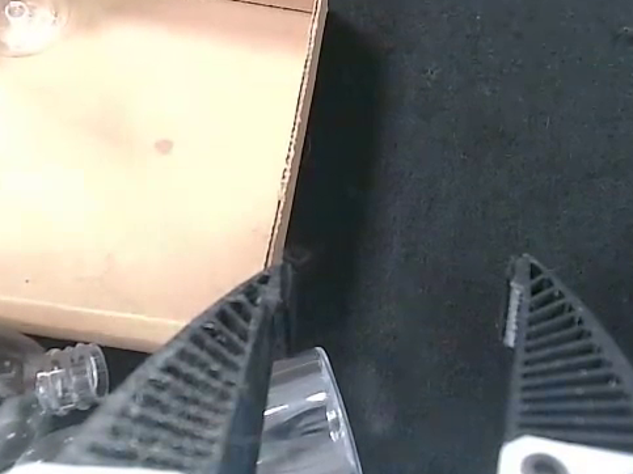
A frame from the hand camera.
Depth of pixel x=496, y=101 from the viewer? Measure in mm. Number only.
234
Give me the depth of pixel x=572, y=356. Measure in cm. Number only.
10.4
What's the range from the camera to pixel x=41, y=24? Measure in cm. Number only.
24.7
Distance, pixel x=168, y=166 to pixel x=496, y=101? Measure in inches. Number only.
5.2
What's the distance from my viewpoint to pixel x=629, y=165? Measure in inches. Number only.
8.8
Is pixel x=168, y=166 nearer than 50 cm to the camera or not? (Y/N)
Y
